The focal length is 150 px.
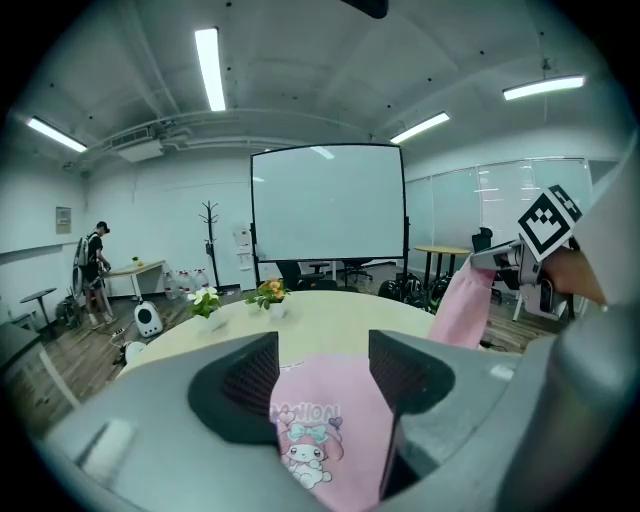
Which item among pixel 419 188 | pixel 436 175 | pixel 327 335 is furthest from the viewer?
pixel 419 188

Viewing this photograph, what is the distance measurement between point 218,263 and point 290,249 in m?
2.218

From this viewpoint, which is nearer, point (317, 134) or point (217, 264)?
point (217, 264)

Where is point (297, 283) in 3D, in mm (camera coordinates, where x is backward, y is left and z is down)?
(-1439, 236, 238)

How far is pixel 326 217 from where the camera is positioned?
109.0 cm

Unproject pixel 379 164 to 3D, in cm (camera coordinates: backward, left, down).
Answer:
(-98.4, -43.1, -71.0)

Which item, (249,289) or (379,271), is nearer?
(249,289)

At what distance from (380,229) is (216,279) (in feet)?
9.499

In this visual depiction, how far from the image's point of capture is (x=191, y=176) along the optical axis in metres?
2.171

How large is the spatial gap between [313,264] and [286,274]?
1.508 feet

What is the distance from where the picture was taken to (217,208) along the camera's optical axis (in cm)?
245.0

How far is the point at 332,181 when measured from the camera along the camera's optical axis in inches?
40.66

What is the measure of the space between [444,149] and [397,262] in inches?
126.87

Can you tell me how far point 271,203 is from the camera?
1.088 m

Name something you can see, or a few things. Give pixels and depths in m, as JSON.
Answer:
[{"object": "projection screen", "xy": [327, 209], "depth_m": 1.078}]

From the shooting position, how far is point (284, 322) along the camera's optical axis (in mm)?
491

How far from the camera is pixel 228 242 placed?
258.3 cm

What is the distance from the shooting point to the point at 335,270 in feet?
10.251
